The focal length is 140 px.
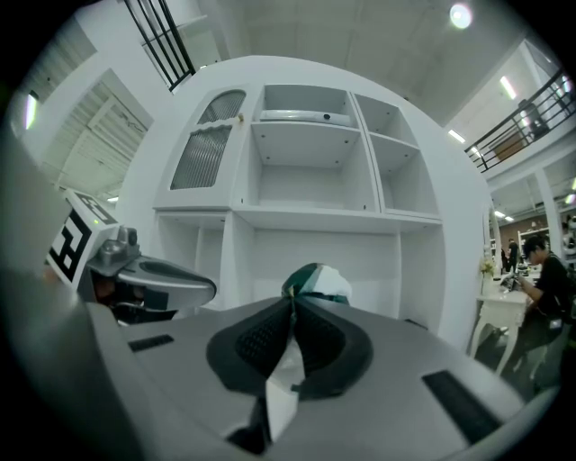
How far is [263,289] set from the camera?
52.7 cm

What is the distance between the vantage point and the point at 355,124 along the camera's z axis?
0.404 m

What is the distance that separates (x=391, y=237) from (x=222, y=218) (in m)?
0.714

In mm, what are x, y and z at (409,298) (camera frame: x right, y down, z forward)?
(530, 309, 456)

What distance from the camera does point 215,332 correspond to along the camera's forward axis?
49mm

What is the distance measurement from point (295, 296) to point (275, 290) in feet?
1.512

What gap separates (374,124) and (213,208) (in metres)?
0.886

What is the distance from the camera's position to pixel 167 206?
12.79 inches

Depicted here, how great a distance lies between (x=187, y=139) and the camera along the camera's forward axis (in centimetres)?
37.4

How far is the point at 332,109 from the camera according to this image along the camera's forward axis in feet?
1.797

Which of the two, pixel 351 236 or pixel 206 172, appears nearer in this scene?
pixel 206 172

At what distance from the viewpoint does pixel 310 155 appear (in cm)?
54.7

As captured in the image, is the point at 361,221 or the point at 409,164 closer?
the point at 361,221

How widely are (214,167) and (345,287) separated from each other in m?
0.431

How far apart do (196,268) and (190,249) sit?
3.71 inches

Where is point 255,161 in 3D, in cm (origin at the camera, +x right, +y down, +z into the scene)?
(-14.2, -27.0, 49.8)

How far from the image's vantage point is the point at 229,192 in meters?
0.330

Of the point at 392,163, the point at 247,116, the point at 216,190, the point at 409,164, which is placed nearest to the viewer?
the point at 216,190

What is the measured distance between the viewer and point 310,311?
88 millimetres

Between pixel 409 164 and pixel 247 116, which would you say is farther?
pixel 409 164

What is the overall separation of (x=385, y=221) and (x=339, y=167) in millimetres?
371

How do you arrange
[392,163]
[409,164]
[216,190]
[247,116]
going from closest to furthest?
[216,190]
[247,116]
[409,164]
[392,163]

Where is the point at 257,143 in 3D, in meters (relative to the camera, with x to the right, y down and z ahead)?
(-0.132, -0.345, 0.485)
